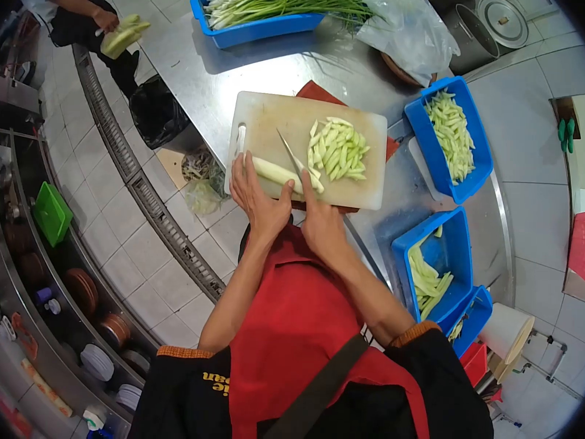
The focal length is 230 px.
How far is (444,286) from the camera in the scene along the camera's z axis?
1.844ft

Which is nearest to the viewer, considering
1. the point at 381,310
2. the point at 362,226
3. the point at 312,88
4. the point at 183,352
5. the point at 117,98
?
the point at 183,352

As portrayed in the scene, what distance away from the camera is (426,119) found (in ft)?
1.367

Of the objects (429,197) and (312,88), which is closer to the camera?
(312,88)

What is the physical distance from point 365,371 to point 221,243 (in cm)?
131.4

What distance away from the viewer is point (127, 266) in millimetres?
1311

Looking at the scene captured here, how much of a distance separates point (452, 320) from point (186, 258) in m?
1.531

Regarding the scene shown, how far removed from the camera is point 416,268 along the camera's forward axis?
1.765ft

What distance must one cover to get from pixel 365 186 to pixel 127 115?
1585 millimetres

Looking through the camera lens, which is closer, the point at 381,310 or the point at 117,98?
the point at 381,310

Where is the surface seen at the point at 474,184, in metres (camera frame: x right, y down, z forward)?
(0.521, -0.099, 0.479)

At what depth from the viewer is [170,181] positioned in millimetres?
1297

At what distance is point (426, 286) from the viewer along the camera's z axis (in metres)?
0.543

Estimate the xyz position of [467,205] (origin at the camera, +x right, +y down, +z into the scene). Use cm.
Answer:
(68.8, -5.4, 68.8)

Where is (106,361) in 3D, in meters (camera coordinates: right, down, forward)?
(-1.087, 0.838, 0.770)

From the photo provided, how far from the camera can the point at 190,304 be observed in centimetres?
141.6

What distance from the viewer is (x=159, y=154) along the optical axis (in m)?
1.252

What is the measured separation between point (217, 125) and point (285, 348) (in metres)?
0.433

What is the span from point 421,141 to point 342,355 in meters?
0.522

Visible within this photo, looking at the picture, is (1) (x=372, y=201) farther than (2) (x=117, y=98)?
No

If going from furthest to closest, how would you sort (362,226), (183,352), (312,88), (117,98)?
1. (117,98)
2. (362,226)
3. (312,88)
4. (183,352)

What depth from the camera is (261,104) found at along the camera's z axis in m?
0.432

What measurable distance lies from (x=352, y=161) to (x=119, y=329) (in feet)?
5.895
